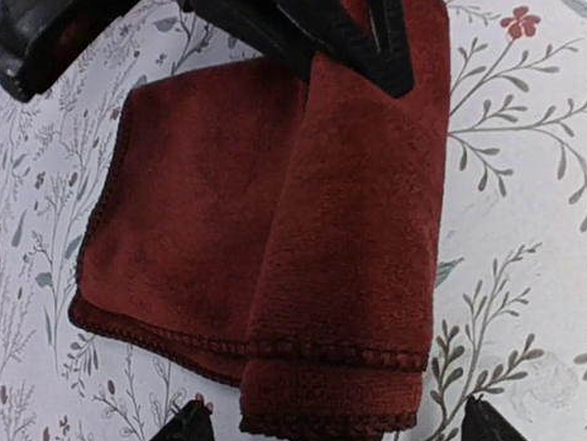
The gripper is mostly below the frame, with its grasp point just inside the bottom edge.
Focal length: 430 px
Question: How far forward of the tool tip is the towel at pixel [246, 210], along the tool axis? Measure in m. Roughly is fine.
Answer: 0.09 m.

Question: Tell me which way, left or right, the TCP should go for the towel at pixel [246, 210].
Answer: Left.

